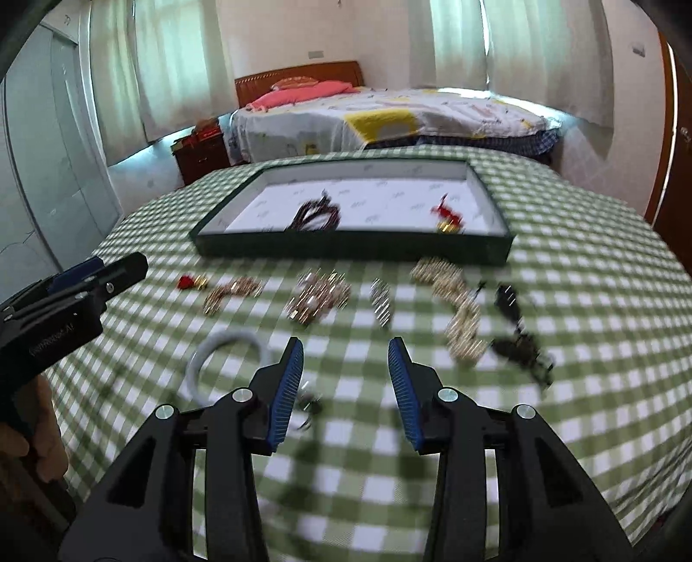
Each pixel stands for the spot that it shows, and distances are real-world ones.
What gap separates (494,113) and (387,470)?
4.479ft

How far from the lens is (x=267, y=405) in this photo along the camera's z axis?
0.074m

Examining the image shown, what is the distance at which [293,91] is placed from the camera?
1802 millimetres

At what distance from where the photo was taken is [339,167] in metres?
0.388

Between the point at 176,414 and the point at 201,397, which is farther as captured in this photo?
the point at 201,397

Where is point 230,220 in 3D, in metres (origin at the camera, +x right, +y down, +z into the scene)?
(-0.159, -0.081, 0.338)

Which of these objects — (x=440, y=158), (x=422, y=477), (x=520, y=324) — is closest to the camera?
(x=422, y=477)

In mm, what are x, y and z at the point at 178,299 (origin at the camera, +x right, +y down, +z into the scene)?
(-173, 21, 236)

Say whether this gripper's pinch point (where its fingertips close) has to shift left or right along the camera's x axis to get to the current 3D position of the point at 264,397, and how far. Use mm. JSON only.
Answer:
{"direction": "left", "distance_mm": 28}

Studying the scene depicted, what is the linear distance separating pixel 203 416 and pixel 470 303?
0.596 ft

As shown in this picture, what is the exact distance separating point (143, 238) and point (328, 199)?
34.9cm

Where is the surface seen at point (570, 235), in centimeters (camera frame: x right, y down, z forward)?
(27.8, -5.3, 24.0)

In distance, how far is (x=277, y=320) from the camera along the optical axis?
20.1cm

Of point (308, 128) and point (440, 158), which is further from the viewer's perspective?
point (308, 128)

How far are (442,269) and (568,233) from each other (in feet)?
0.685

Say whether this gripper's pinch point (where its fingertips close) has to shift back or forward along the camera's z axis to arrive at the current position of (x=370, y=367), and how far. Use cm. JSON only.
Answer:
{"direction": "forward", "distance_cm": 3.3}

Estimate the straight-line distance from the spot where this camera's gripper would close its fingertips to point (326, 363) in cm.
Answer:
4.6

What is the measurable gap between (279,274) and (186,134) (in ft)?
8.308

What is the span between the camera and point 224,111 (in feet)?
6.200

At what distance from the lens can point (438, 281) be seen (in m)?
0.202

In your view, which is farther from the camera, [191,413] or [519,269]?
[519,269]

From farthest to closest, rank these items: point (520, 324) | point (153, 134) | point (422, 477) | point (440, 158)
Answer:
point (153, 134) → point (440, 158) → point (520, 324) → point (422, 477)

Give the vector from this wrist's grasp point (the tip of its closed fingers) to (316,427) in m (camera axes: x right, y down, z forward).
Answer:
(-0.018, 0.049, 0.007)

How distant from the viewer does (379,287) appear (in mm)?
216

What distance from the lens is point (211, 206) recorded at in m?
0.414

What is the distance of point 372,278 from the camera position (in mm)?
225

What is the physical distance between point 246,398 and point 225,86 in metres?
2.645
